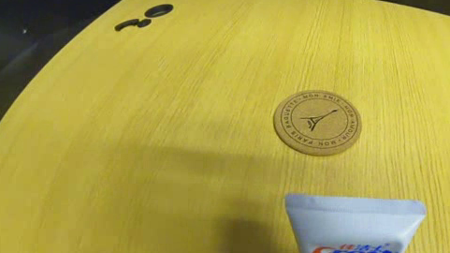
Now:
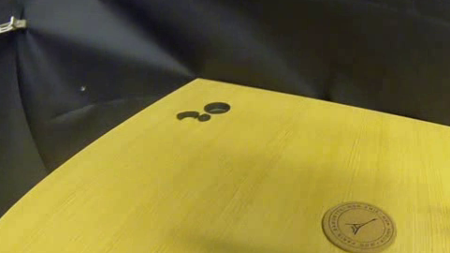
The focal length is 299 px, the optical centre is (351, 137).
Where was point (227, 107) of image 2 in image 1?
[170, 7]
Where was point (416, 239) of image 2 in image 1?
[385, 133]
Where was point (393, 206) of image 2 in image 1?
[357, 94]
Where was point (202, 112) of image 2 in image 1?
[142, 18]
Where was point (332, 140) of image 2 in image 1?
[286, 27]
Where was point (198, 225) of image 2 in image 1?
[138, 140]
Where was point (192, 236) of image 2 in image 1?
[132, 154]
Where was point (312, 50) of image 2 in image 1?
out of view
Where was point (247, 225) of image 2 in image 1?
[190, 131]
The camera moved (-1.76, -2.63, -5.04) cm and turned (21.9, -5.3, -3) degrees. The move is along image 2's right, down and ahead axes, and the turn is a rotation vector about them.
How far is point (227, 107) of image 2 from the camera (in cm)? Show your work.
Match in image 1: (170, 7)
Lens distortion: too large to triangulate
Depth by eye ~ 55.2 cm
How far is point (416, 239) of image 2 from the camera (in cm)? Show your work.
Match in image 1: (385, 133)
Lens distortion: too large to triangulate
Depth by eye ~ 33.9 cm
